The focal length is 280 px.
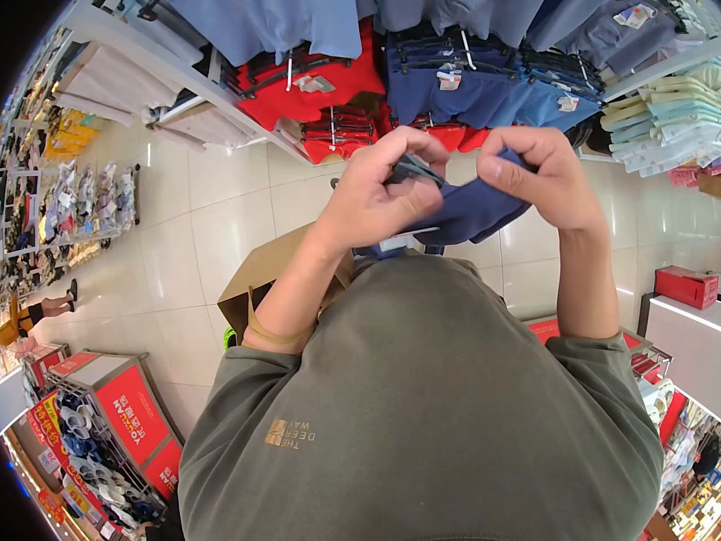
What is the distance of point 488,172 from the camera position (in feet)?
0.567

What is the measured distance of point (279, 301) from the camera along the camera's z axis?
0.295m

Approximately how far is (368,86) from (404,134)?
62.3cm

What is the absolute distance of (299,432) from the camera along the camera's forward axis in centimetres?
17.1

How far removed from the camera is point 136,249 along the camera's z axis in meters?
1.669

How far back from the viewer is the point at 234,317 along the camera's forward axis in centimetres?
42.0

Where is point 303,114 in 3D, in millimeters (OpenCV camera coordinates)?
(-188, -477, 742)

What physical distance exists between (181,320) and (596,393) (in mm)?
2224

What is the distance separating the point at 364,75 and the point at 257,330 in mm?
662

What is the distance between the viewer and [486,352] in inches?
8.05

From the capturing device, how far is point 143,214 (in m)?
1.584

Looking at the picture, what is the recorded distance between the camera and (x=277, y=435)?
0.174m

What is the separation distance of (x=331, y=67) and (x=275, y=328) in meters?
0.591

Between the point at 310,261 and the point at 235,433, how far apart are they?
178mm

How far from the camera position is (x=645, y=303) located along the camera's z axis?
1276mm

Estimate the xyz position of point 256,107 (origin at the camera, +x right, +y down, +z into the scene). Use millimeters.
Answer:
(-285, -422, 597)

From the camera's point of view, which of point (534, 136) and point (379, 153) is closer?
point (534, 136)

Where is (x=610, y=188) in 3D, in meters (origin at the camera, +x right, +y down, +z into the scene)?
(1.615, -0.570, 1.193)

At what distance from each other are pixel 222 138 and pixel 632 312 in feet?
9.112
